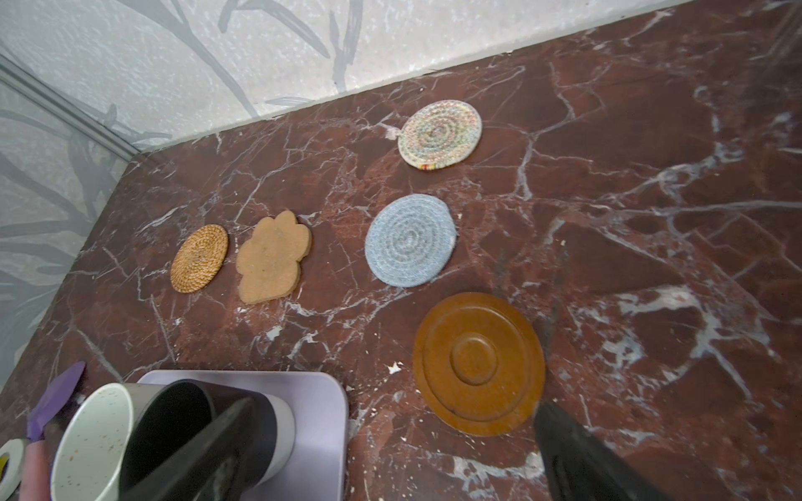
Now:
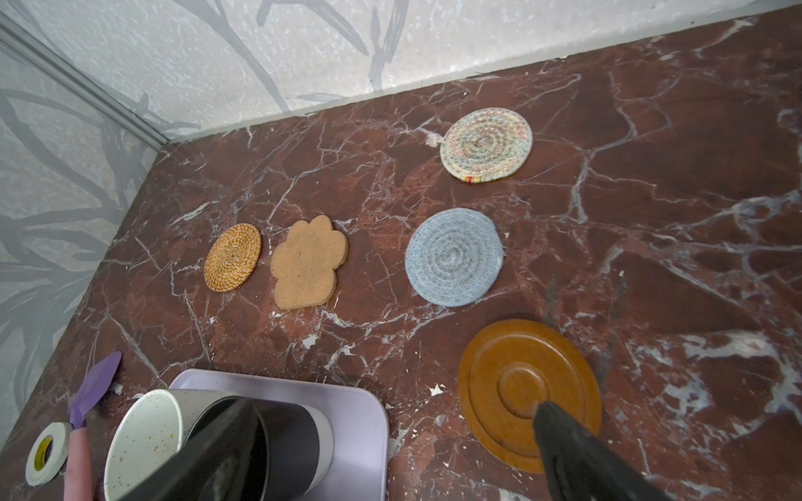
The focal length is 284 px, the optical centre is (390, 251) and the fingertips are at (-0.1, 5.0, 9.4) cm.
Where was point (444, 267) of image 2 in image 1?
[401, 250]
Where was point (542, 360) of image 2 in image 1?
[491, 329]
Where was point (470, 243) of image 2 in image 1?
[425, 225]
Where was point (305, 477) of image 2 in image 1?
[261, 461]
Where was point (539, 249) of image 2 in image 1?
[489, 227]
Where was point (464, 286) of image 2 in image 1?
[419, 266]
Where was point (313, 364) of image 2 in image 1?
[276, 354]
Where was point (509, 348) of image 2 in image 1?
[461, 320]
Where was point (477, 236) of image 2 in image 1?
[432, 218]
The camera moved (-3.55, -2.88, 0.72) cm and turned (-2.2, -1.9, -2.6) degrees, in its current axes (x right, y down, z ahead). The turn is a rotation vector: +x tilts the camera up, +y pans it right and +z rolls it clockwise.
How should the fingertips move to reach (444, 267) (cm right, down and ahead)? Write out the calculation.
Match in image 1: (401, 250)
Lens distortion: small
With the camera's turn undone = (401, 250) rotated by (2.2, 1.9, 2.6) degrees = (411, 240)
Disparity in x = 411 - 444 = -33 px
Pixels from centre = 411 - 390 = 21 px
Depth = (focal length * move right - pixels from centre * move ahead) / disparity = (284 * (-3.55) - 21 * 0.72) / (-33) = (-1008.2 - 15.12) / (-33) = -1023.32 / (-33) = 31.0 cm
Right of the camera = (x - centre x) * depth / focal length = (444 - 390) * 31.0 / 284 = 5.9 cm
Down from the camera = (y - centre y) * depth / focal length = (267 - 251) * 31.0 / 284 = 1.7 cm
Offset = (right, down, depth) - fingertips = (5.9, 1.7, 31.0) - (-0.1, 5.0, 9.4) = (6.0, -3.3, 21.6) cm
Between the fingers? no
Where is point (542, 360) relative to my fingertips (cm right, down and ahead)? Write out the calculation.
Match in image 1: (491, 329)
Lens distortion: small
With the camera's turn undone = (491, 329) rotated by (2.2, 1.9, 2.6) degrees = (497, 323)
Disparity in x = 497 - 542 = -45 px
Pixels from centre = 497 - 390 = 107 px
Depth = (focal length * move right - pixels from centre * move ahead) / disparity = (284 * (-3.55) - 107 * 0.72) / (-45) = (-1008.2 - 77.04) / (-45) = -1085.24 / (-45) = 24.1 cm
Right of the camera: about 12.9 cm
Down from the camera: about 8.7 cm
Offset = (right, down, depth) - fingertips = (12.9, 8.7, 24.1) - (-0.1, 5.0, 9.4) = (13.0, 3.7, 14.7) cm
Between the fingers? no
